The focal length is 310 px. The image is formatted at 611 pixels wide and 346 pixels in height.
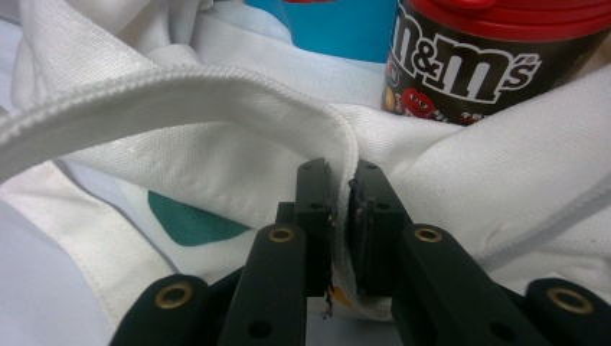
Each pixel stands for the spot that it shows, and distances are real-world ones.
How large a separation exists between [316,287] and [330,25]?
0.136m

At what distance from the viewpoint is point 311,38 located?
0.174 metres

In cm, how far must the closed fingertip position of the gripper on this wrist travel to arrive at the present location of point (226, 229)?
4.0

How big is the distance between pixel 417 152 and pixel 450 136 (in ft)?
0.035

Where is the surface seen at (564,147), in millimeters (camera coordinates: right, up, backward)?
(68, 6, -81)

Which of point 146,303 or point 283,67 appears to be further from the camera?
point 283,67

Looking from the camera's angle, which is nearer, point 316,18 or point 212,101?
point 212,101

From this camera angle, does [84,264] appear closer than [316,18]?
Yes

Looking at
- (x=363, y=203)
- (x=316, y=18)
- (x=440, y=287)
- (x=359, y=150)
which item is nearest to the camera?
(x=440, y=287)

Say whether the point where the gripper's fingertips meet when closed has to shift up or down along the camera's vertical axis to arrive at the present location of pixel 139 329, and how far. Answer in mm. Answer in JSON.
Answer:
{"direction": "down", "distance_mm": 18}

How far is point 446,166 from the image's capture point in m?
0.091

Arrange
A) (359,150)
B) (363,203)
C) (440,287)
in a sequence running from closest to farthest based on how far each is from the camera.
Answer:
(440,287) → (363,203) → (359,150)

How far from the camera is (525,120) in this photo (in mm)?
83

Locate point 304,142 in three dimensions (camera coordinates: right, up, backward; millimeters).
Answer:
(0, 10, -99)

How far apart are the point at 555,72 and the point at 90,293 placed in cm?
16.1

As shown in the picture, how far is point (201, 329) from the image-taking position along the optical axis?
5.3 centimetres

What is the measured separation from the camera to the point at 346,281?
8.6 cm

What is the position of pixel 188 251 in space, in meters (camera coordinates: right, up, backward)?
(-0.042, -0.028, -0.111)

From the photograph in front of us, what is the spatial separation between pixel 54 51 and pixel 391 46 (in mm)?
113

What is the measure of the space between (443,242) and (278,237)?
0.035 metres

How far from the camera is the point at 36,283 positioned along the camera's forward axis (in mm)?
122

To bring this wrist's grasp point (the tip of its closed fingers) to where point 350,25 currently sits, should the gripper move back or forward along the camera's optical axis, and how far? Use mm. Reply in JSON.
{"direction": "forward", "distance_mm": 45}

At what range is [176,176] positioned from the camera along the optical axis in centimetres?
9.8

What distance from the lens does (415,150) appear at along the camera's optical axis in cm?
9.9

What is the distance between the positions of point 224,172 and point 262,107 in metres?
0.027

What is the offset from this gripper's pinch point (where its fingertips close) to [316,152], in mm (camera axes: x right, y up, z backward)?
(-5, 13, 11)

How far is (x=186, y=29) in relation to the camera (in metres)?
0.188
